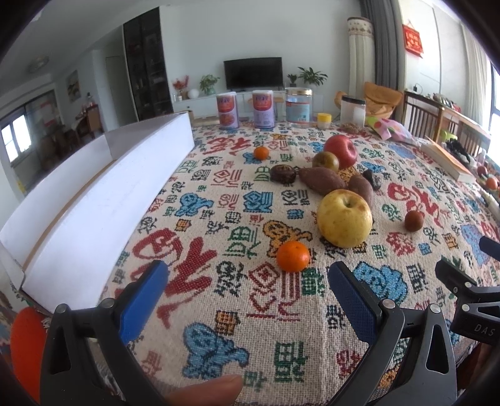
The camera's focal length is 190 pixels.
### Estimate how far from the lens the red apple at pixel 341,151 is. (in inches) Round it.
~12 inches

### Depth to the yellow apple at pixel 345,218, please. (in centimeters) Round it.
~18 centimeters

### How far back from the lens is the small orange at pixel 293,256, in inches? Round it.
~7 inches

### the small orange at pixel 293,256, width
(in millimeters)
~34 millimeters

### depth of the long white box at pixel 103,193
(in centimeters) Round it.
~19 centimeters

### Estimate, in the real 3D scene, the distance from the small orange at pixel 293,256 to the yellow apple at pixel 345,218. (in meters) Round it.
~0.07 meters

